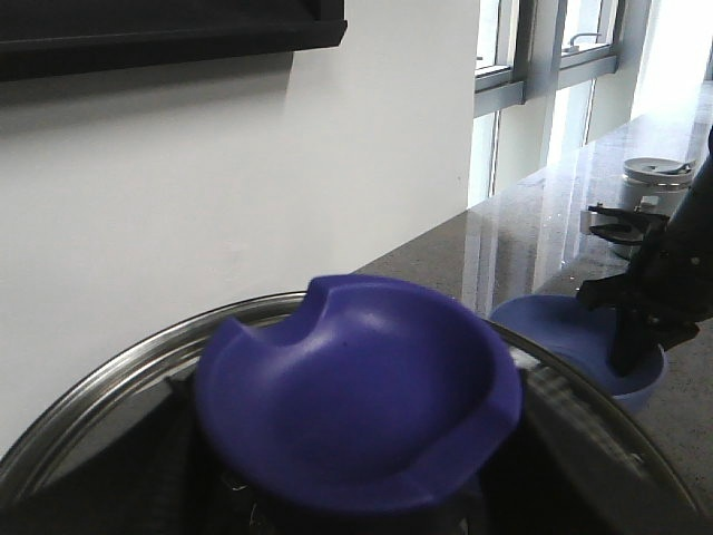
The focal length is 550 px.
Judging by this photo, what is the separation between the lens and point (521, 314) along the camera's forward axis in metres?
0.551

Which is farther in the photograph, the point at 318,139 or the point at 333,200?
the point at 333,200

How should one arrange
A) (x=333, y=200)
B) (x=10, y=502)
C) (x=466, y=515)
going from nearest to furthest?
(x=466, y=515), (x=10, y=502), (x=333, y=200)

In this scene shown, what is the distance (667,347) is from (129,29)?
492mm

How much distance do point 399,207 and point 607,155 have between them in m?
0.650

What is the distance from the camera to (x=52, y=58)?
353 millimetres

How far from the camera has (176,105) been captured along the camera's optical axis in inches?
18.79

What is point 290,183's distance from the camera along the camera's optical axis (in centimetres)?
60.1

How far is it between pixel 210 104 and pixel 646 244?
40.1 centimetres

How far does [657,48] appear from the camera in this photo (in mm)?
2120

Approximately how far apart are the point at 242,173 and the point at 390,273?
265 mm

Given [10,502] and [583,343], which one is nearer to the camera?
[10,502]

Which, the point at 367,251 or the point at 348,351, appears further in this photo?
the point at 367,251

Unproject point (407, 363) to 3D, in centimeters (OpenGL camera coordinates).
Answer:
(0.9, -2.2, -10.0)

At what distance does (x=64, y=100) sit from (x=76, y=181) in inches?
2.39

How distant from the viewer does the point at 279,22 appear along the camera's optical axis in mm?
473

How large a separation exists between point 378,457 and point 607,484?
0.033 m

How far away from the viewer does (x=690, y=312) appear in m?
0.442

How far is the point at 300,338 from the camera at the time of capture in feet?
0.339

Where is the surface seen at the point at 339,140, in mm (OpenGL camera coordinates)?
(-21, 122, -642)

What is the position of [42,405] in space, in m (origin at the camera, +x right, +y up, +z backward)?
(-0.261, -0.133, -0.461)

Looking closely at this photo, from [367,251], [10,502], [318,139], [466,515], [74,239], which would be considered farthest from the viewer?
[367,251]

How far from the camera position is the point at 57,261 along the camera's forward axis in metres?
0.437
